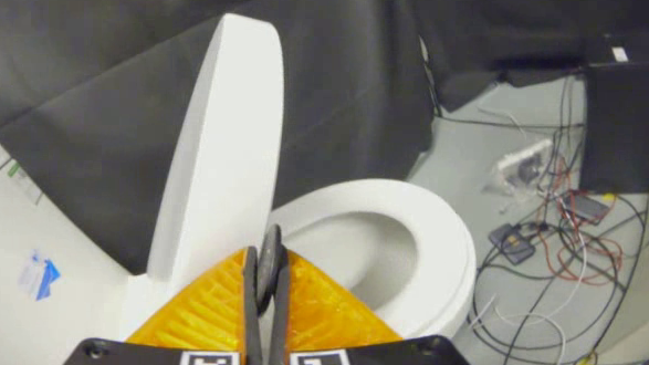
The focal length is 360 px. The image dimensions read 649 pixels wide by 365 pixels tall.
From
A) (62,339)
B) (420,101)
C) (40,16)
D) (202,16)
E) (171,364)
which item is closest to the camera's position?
(171,364)

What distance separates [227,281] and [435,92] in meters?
1.23

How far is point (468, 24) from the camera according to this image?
1024mm

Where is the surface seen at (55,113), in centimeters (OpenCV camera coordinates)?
(-45.3, -11.4, 48.2)

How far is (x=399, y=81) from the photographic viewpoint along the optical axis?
98.6cm

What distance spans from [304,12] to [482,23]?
0.65m

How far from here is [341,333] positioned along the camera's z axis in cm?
9.6

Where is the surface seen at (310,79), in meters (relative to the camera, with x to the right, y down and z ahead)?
(-0.030, -0.275, 0.814)

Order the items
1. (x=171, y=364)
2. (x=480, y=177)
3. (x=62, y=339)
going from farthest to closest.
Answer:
1. (x=480, y=177)
2. (x=62, y=339)
3. (x=171, y=364)

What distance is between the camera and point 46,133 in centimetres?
48.2

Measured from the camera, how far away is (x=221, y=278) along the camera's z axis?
12.4 centimetres

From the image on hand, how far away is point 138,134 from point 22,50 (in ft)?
0.93

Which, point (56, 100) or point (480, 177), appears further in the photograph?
point (480, 177)

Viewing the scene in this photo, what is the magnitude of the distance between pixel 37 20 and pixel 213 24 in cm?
34.9

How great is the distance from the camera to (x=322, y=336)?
94mm

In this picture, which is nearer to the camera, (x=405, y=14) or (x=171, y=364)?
(x=171, y=364)

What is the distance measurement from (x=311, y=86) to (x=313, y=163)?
212 millimetres

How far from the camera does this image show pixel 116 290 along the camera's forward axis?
18.05 inches

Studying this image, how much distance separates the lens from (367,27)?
2.876 ft

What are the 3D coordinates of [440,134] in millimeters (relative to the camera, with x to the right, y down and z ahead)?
(385, -165, 1142)

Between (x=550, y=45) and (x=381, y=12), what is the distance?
606 millimetres

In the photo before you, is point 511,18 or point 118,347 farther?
point 511,18

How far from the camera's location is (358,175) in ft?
3.26
